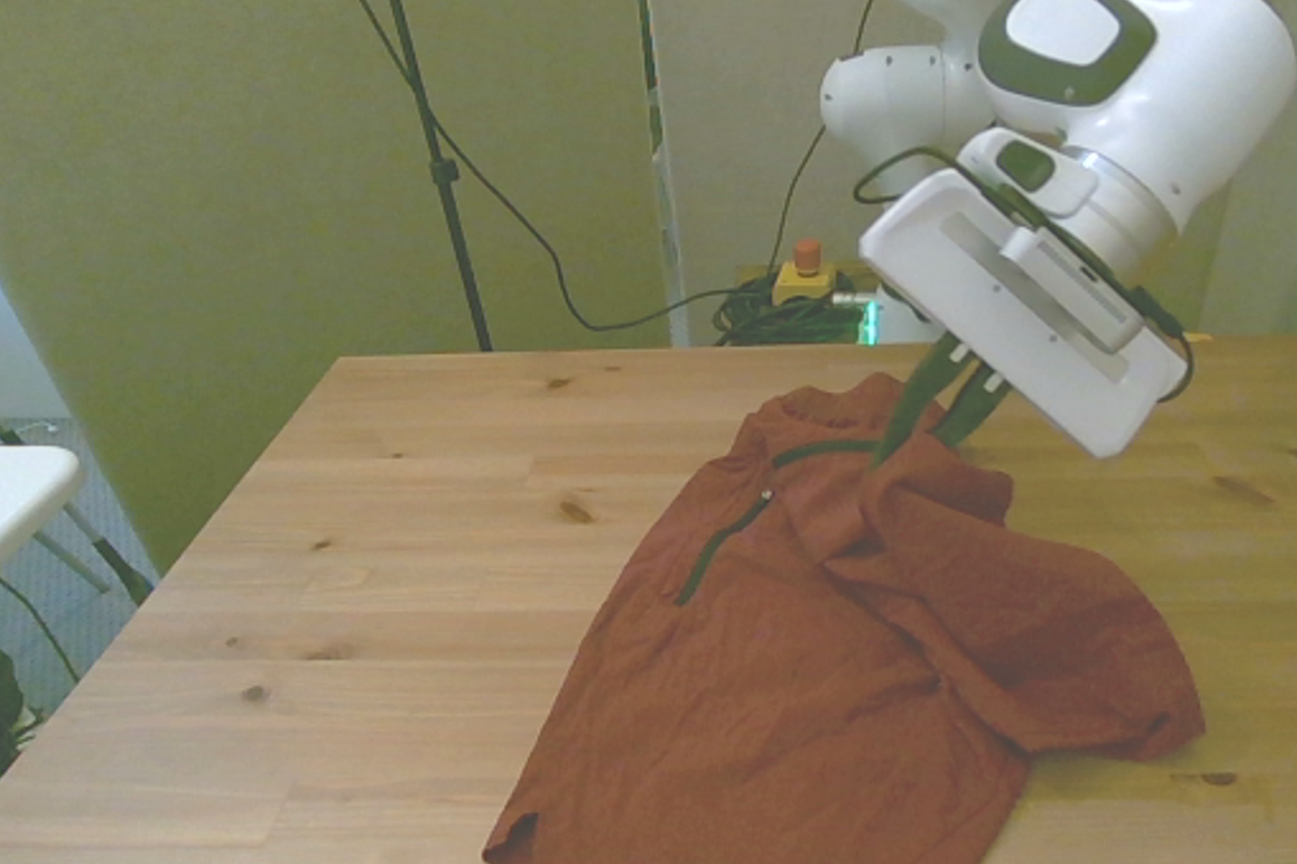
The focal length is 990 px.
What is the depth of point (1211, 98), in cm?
54.0
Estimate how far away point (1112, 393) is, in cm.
58.5
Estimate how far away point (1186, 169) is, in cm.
54.9
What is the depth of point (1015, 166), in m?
0.551
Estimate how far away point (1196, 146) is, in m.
0.545
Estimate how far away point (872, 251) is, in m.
0.569
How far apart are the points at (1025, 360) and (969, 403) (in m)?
0.041
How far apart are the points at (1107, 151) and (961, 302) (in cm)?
11.4
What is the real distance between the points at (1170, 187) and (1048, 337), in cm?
10.4
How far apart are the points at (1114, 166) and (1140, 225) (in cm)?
3.6
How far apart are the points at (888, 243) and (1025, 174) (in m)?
0.084
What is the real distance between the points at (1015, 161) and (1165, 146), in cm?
8.2
